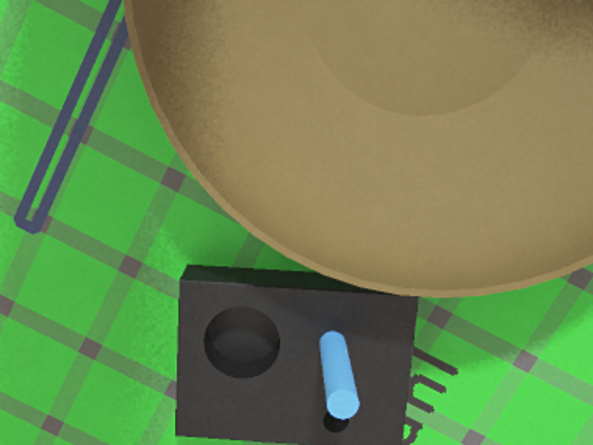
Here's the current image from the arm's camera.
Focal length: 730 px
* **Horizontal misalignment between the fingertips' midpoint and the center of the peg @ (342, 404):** 0.9 in
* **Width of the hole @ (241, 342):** 0.9 in
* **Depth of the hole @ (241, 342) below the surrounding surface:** 0.5 in
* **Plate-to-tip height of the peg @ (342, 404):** 1.6 in
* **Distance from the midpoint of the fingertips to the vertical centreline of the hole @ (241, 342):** 0.6 in
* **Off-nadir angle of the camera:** 12 degrees
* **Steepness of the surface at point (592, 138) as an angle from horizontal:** 32 degrees
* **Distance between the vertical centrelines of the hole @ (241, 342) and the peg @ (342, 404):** 1.1 in
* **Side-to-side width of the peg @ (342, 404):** 0.3 in
